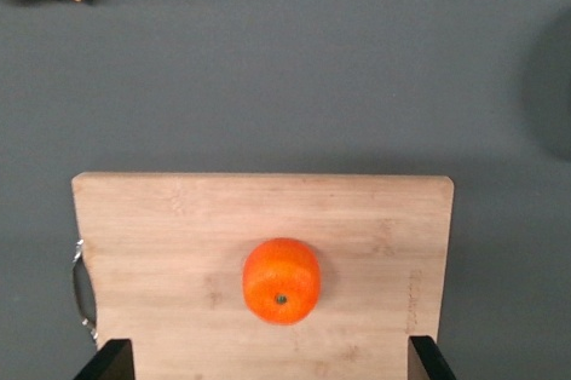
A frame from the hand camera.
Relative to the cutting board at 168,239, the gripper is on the right.
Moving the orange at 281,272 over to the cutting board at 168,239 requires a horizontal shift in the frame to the left.
